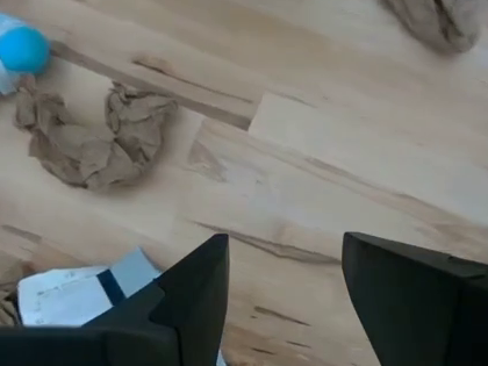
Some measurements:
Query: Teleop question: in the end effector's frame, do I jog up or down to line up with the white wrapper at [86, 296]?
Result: down
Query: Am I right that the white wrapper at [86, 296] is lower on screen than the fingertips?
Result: yes
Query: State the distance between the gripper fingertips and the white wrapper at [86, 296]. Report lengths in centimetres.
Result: about 16.0 centimeters
